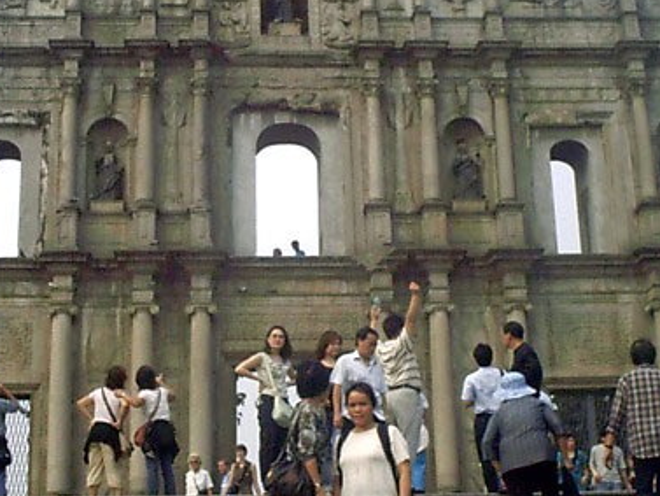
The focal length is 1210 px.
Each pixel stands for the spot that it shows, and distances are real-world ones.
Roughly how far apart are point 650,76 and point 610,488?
9.38 metres

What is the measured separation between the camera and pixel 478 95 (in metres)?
22.8

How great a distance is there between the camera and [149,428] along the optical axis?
1366 cm

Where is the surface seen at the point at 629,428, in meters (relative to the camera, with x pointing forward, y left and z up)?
(10.06, -2.47, -1.49)

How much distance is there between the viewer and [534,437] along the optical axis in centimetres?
947

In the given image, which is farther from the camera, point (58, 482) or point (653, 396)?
point (58, 482)

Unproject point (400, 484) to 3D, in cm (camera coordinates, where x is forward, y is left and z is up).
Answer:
(813, -47, -159)

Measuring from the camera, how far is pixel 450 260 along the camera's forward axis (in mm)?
21015

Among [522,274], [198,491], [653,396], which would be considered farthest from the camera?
[522,274]

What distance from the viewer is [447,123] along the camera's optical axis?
2260cm

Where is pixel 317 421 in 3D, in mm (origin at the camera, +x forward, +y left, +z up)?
(8452, 86, -1213)

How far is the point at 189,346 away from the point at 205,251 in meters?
1.66

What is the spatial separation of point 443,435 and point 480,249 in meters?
3.51

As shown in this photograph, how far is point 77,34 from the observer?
72.9 feet

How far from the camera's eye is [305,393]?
28.2 feet

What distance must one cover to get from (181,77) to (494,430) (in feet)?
45.8

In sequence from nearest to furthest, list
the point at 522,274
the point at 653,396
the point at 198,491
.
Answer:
the point at 653,396 → the point at 198,491 → the point at 522,274

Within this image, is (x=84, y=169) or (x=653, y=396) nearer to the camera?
(x=653, y=396)

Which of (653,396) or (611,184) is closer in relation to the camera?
(653,396)

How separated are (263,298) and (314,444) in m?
12.9

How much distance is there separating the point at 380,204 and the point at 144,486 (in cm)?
638

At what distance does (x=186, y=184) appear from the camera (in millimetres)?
21696

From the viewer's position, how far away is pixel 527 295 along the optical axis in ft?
70.1
